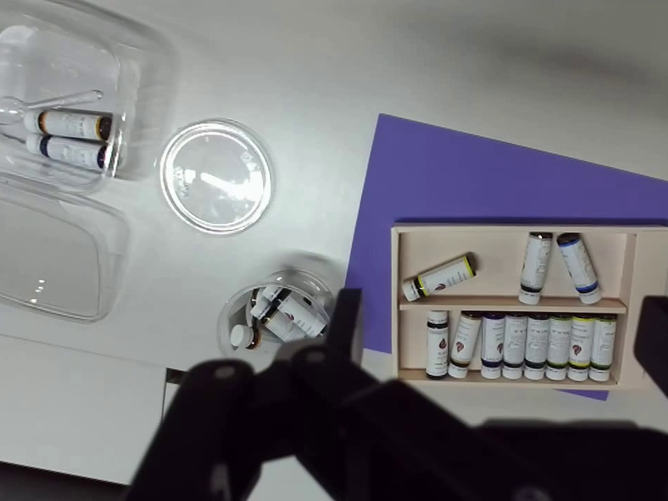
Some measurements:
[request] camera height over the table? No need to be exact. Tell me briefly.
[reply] The lens's height over the table is 21 inches.
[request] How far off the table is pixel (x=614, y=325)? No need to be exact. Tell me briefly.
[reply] Measured up from the table, pixel (x=614, y=325) is at 1 inch.
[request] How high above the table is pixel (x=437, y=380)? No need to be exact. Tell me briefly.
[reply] Measured up from the table, pixel (x=437, y=380) is at 1 inch.
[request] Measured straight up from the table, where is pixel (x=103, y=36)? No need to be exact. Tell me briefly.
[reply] Relative to the table, the height of pixel (x=103, y=36) is 0 inches.
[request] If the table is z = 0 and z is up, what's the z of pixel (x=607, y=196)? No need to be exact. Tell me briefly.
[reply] Relative to the table, the height of pixel (x=607, y=196) is 0 inches.
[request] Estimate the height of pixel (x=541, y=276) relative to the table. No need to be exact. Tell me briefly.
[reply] Measured up from the table, pixel (x=541, y=276) is at 1 inch.
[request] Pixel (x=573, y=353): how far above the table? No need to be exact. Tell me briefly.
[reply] Relative to the table, the height of pixel (x=573, y=353) is 1 inch.
